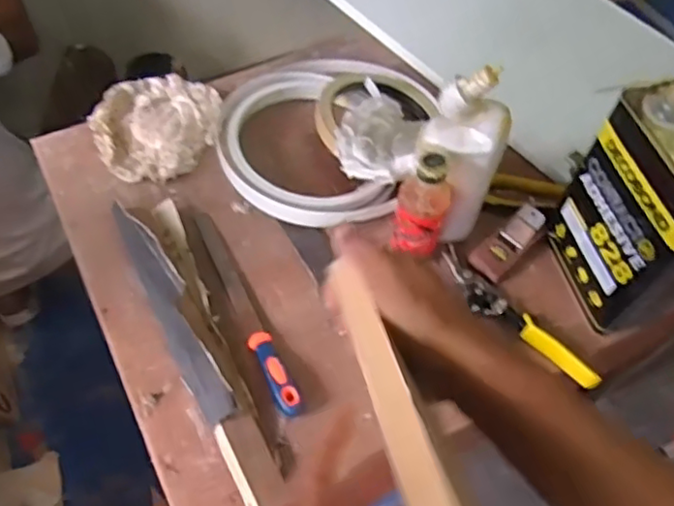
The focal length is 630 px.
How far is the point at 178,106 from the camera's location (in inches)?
34.52

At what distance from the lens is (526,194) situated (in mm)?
823

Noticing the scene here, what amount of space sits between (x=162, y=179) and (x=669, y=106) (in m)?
0.600

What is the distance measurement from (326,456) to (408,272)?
0.117 m

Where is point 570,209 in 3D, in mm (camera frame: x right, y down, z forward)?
(277, -51, 743)

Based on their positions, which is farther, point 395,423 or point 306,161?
point 306,161

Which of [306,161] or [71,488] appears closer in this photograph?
[306,161]

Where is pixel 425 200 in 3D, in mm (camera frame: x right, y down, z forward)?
(95, -56, 671)

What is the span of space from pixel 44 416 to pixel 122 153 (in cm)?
95.1

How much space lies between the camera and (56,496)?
0.864 meters

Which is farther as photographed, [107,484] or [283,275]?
[107,484]

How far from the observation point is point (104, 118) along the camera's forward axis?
0.848m

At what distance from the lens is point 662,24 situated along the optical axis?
2238 millimetres

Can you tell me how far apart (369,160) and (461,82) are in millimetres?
193

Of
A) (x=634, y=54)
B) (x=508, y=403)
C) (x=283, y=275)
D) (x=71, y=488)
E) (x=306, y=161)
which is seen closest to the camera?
(x=508, y=403)

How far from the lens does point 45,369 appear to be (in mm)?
1521

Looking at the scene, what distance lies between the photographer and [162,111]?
0.874 meters

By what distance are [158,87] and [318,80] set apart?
0.231m

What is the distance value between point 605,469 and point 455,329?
0.344 feet

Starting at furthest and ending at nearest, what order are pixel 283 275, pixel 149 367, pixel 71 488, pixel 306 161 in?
pixel 71 488 > pixel 306 161 > pixel 283 275 > pixel 149 367

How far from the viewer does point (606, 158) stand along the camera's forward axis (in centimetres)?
65.8

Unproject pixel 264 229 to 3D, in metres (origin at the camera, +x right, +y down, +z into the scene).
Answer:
(-0.093, -0.031, 0.811)

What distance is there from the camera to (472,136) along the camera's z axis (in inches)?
25.67
